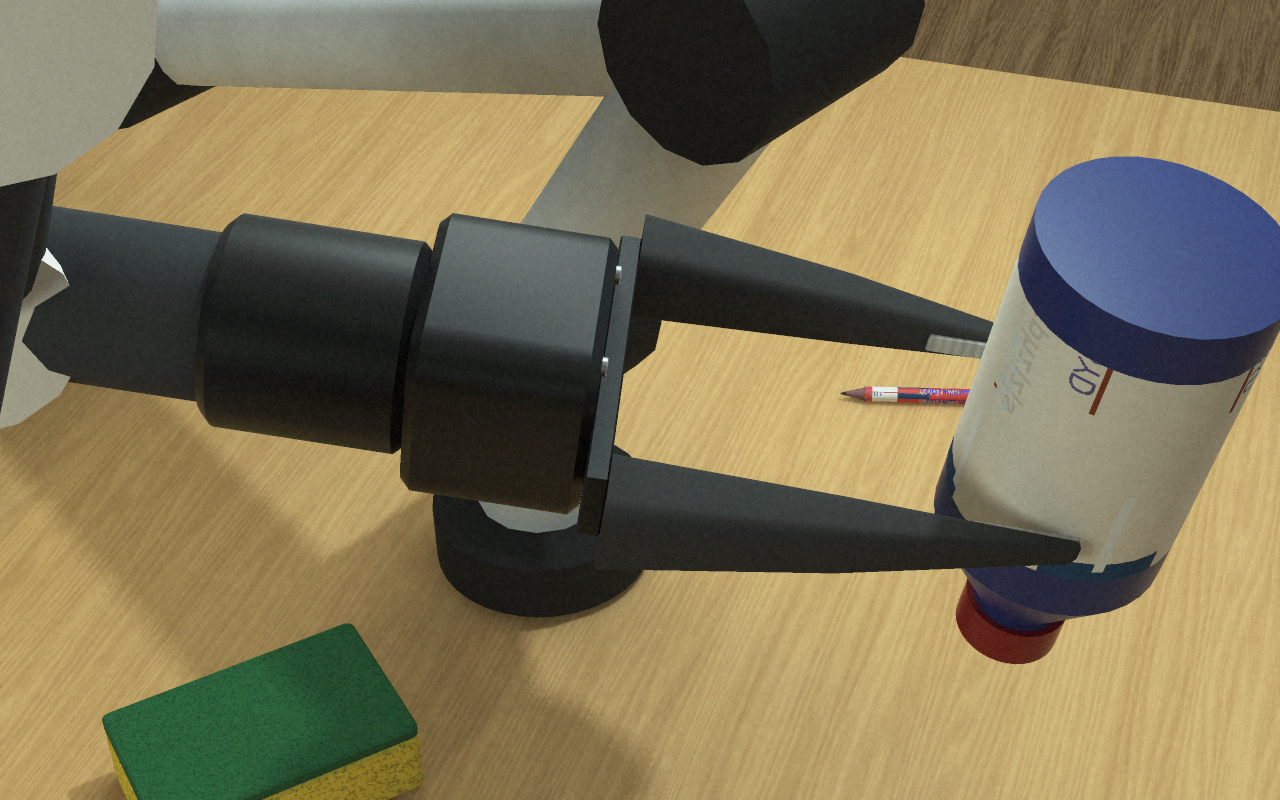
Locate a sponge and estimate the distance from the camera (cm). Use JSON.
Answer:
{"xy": [273, 730], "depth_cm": 78.2}

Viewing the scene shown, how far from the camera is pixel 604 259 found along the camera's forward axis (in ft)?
1.70

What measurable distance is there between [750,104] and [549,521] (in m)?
0.29

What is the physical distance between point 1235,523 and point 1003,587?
42.9 cm

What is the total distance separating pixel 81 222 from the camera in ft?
1.68

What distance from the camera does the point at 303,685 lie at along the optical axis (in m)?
0.80

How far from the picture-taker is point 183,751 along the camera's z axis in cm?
77.4

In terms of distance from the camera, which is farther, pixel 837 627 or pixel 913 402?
pixel 913 402

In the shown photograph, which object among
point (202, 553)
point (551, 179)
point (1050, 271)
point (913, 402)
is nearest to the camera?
point (1050, 271)

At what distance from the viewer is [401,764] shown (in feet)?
2.59

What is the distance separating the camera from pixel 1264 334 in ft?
1.52

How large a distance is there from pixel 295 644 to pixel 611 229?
226 mm

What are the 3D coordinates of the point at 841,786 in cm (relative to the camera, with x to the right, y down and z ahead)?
(8.0, 15.4, 79.9)

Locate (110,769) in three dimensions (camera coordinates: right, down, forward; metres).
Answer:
(-0.214, 0.150, 0.814)

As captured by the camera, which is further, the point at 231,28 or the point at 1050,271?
the point at 231,28

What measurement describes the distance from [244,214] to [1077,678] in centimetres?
46.3

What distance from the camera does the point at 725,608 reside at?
0.88 m

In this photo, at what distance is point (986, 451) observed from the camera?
0.51 metres
